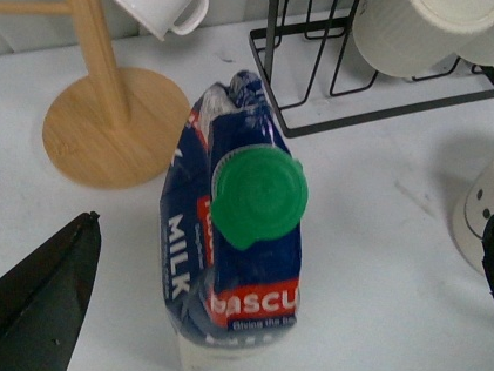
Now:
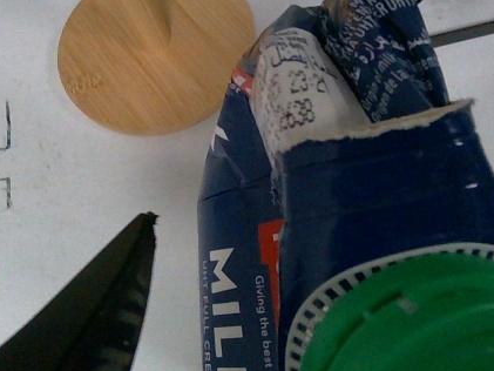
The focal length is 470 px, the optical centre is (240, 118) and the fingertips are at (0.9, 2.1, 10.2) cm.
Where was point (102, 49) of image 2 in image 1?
[78, 127]
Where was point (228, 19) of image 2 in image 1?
[173, 109]
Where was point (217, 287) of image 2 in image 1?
[173, 237]
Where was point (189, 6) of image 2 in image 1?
[145, 99]
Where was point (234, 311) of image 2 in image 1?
[182, 247]
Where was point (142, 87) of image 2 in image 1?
[108, 154]
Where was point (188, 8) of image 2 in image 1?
[144, 101]
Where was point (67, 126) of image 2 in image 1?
[46, 182]
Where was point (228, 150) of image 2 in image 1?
[181, 162]
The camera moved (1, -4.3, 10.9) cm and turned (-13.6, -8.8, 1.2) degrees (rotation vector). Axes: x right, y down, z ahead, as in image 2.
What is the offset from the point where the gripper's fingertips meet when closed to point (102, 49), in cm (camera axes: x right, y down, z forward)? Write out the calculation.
Match in image 1: (78, 127)
Lens distortion: small
Corrected for the turn = (78, 127) rotated by (13.6, 8.8, -1.2) degrees = (152, 18)
Parallax in x = 152 - 102 = 50 px
Pixels from centre = 152 - 240 = -88 px
Depth = (focal length * move right - pixels from centre * move ahead) / parallax = (470 * 1 - (-88) * 10.9) / 50 = (470 - (-959.2)) / 50 = 1429.2 / 50 = 28.6 cm
Right of the camera = (x - centre x) * depth / focal length = (102 - 240) * 28.6 / 470 = -8.4 cm
Down from the camera = (y - centre y) * depth / focal length = (49 - 118) * 28.6 / 470 = -4.2 cm
Offset = (right, down, depth) - fingertips = (-8.4, -4.2, 28.6) - (0.9, 2.1, 10.2) = (-9.3, -6.3, 18.4) cm
Would the fingertips close on that exact spot? no
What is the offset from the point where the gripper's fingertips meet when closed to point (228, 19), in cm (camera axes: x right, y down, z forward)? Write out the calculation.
Match in image 1: (173, 109)
Lens distortion: small
Corrected for the turn = (173, 109) rotated by (13.6, 8.8, -1.2) degrees = (244, -4)
Parallax in y = -4 - 19 = -23 px
Pixels from centre = -4 - 118 = -122 px
Depth = (focal length * move down - pixels from centre * move ahead) / parallax = (470 * (-4.3) - (-122) * 10.9) / (-23) = (-2021 - (-1329.8)) / (-23) = -691.2 / (-23) = 30.1 cm
Right of the camera = (x - centre x) * depth / focal length = (228 - 240) * 30.1 / 470 = -0.8 cm
Down from the camera = (y - centre y) * depth / focal length = (19 - 118) * 30.1 / 470 = -6.3 cm
Offset = (right, down, depth) - fingertips = (-0.8, -6.3, 30.1) - (0.9, 2.1, 10.2) = (-1.7, -8.4, 19.9) cm
Would the fingertips close on that exact spot? no
